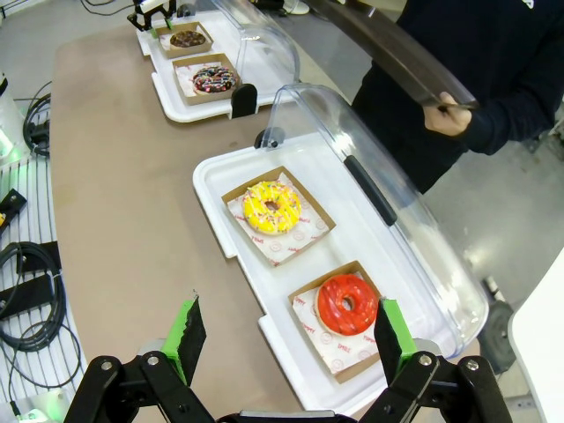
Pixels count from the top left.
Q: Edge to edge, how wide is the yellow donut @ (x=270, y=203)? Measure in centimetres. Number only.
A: 9.4
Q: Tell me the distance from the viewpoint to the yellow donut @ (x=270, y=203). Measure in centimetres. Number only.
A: 51.0
